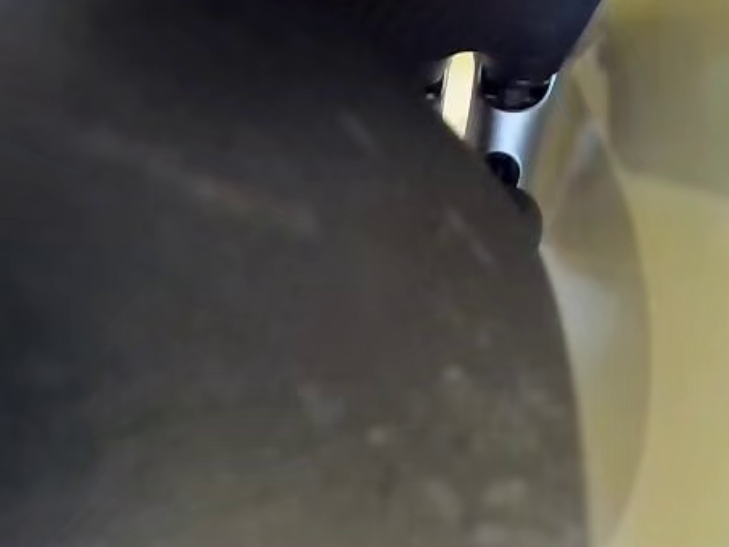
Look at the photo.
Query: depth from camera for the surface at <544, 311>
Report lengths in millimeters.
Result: 56 millimeters
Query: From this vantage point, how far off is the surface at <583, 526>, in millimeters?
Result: 48 millimeters
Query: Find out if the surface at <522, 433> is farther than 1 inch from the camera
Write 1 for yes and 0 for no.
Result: 1
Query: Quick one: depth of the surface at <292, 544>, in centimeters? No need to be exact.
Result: 4 centimeters
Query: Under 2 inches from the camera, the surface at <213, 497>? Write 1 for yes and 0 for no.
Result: 1
